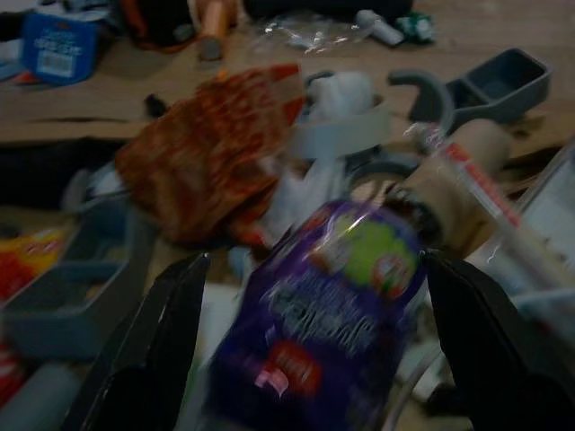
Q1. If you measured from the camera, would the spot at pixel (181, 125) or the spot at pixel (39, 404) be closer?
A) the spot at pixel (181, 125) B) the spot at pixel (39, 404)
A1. B) the spot at pixel (39, 404)

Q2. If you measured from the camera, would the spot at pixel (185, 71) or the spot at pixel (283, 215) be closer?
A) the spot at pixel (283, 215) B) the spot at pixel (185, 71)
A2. A) the spot at pixel (283, 215)

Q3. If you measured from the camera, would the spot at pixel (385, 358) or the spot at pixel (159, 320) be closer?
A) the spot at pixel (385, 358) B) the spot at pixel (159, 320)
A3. B) the spot at pixel (159, 320)

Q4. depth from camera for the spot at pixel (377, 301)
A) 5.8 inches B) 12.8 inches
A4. A) 5.8 inches

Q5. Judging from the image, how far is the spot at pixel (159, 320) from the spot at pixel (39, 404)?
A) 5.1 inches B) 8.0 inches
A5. A) 5.1 inches

